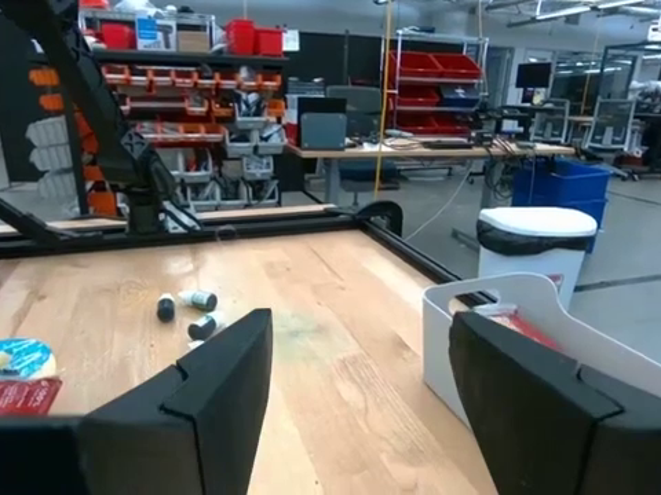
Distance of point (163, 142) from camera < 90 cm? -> Nope
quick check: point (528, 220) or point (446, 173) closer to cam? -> point (528, 220)
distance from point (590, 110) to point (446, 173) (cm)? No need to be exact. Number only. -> 169
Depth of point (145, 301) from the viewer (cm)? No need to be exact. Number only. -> 51
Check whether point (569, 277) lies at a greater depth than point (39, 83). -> Nope
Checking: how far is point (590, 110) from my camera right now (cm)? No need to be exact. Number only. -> 490
